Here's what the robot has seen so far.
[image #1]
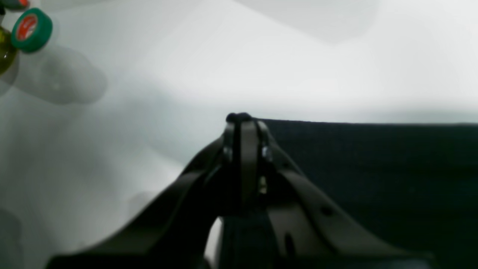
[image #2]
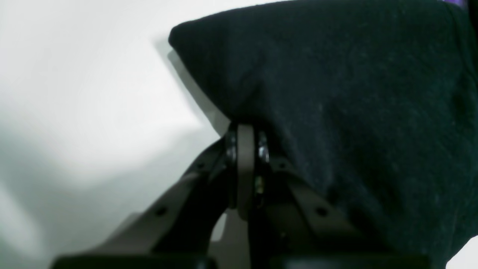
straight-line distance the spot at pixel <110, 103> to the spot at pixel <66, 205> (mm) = 60
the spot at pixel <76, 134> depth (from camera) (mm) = 111
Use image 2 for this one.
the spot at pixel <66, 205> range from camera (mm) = 108
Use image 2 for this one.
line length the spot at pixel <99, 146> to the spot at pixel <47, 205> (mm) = 40
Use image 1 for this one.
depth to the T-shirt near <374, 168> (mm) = 180
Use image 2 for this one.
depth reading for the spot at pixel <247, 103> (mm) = 111
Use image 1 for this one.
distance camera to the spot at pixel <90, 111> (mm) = 230
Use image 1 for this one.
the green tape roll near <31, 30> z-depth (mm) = 257
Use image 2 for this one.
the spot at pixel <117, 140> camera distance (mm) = 113
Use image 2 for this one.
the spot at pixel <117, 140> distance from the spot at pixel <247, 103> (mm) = 75
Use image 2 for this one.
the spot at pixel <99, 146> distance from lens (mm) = 112
